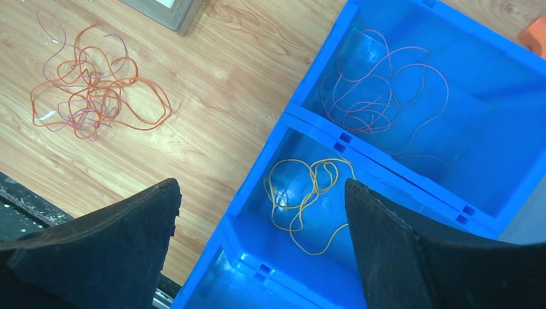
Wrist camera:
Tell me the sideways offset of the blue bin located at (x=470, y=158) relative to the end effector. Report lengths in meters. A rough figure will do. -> It comes to 0.25 m right.
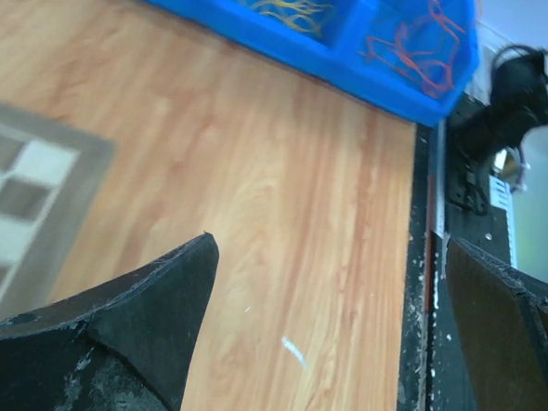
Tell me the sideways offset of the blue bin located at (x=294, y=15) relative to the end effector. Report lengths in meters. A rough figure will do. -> It comes to 0.05 m left.
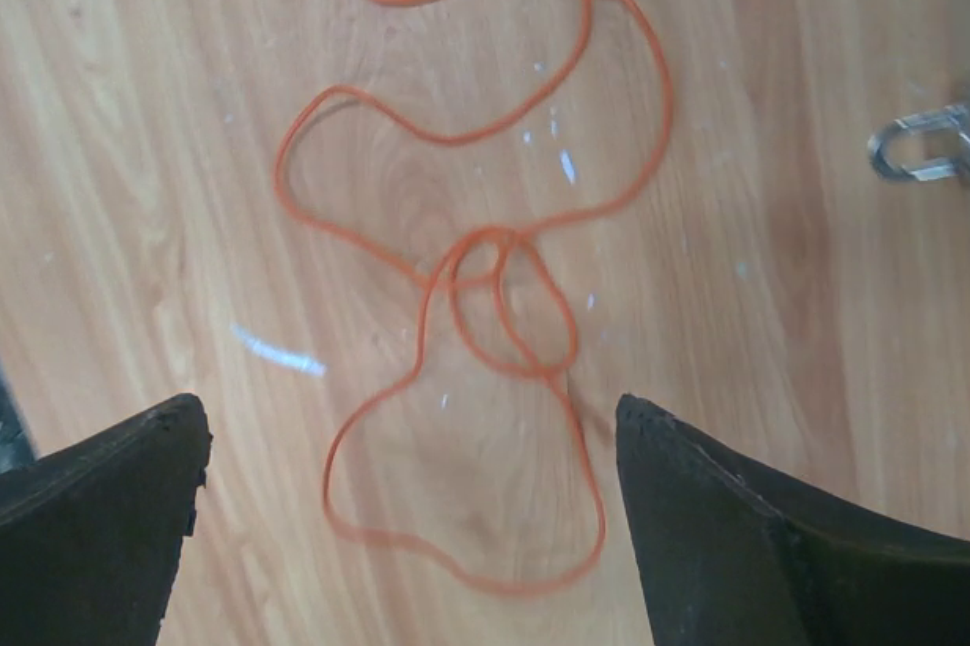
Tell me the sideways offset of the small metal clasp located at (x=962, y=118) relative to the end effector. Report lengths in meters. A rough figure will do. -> It comes to 0.13 m right.
